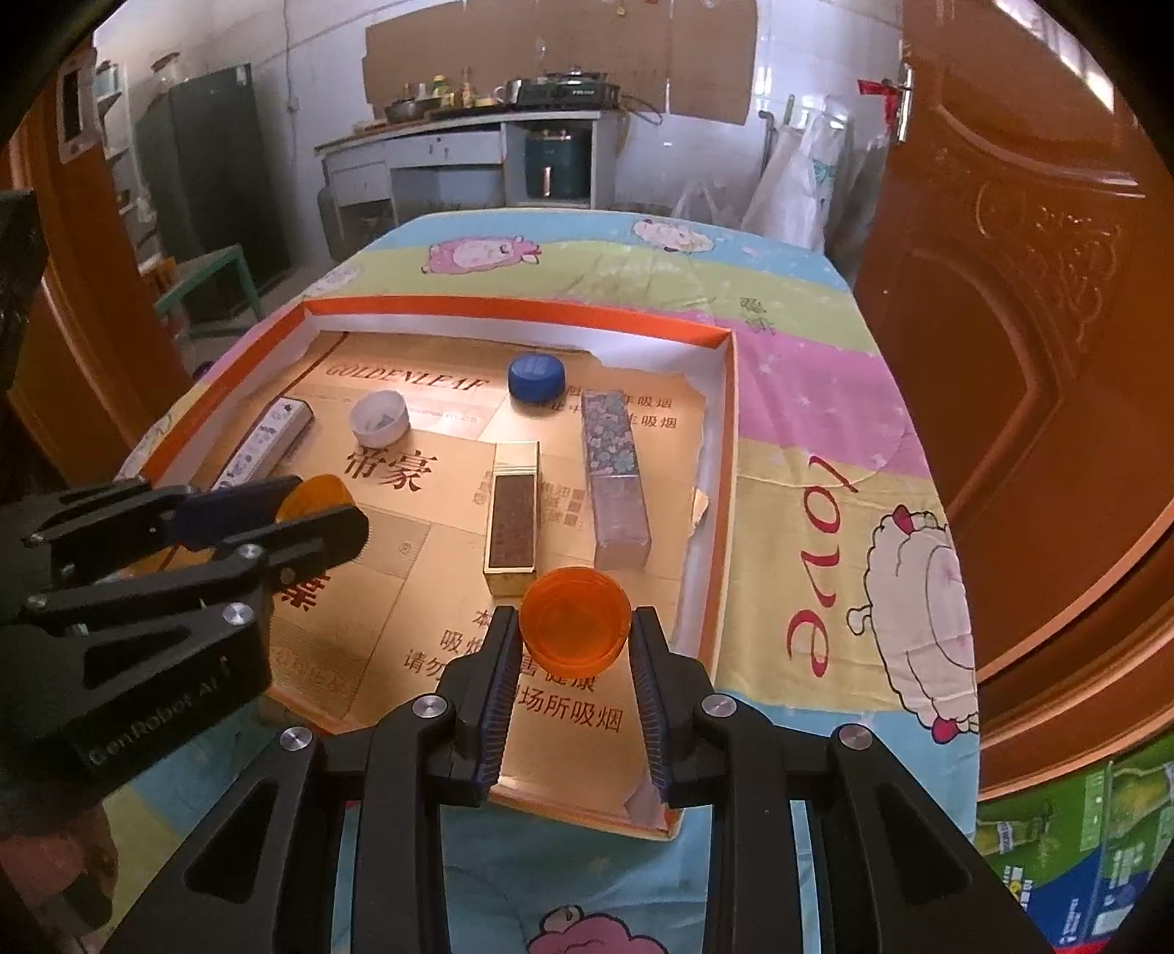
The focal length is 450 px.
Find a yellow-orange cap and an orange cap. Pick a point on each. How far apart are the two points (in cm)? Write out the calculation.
Yellow-orange cap: at (323, 492), depth ≈ 14.5 cm
Orange cap: at (577, 614), depth ≈ 12.2 cm
Offset in the image plane ≈ 9.8 cm
Depth offset = 14.5 - 12.2 = 2.3 cm
Total distance = sqrt(offset in the image plane^2 + depth offset^2) = sqrt(9.8^2 + 2.3^2) = 10.1 cm
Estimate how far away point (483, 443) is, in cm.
20.6
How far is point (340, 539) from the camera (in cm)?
12.8
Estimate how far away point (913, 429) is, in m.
0.23
